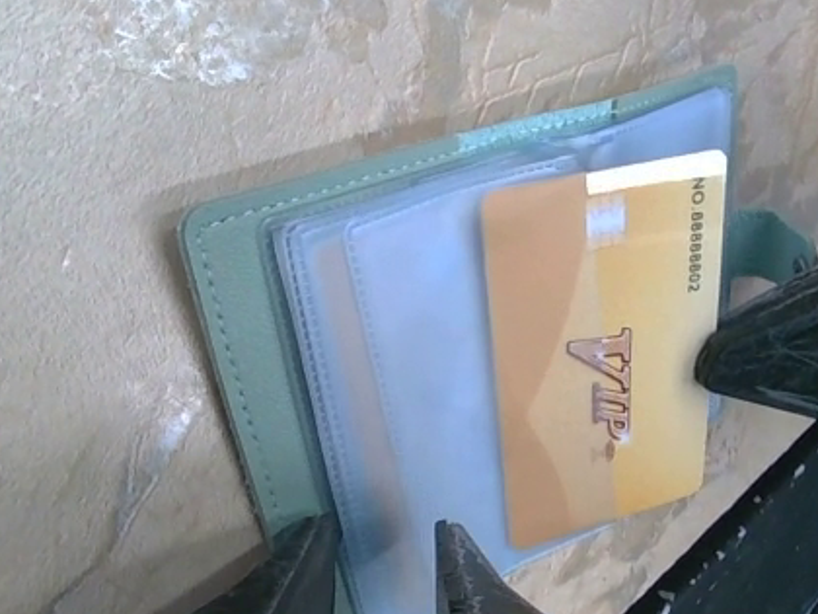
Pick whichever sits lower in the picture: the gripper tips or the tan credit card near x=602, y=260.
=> the gripper tips
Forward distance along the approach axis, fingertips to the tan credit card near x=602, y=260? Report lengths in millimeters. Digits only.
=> 47
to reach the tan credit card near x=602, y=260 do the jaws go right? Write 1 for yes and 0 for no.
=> 1
